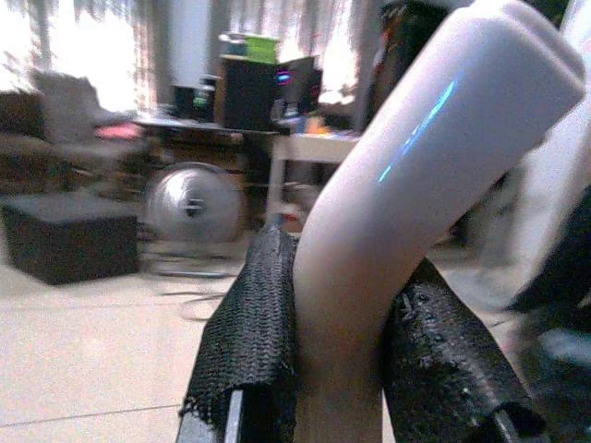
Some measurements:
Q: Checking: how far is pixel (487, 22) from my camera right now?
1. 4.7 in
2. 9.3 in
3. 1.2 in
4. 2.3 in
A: 4
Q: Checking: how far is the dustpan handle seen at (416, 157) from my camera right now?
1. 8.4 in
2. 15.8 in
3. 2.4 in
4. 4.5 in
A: 3
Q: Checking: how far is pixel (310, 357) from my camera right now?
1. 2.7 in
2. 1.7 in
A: 1
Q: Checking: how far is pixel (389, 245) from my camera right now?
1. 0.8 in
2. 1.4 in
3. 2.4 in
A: 3
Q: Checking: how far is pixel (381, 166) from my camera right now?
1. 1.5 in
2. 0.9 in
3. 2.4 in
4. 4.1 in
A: 3
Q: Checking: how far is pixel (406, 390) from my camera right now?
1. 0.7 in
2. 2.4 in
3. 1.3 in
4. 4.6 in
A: 2
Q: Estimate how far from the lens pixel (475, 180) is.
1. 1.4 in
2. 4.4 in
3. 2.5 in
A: 3
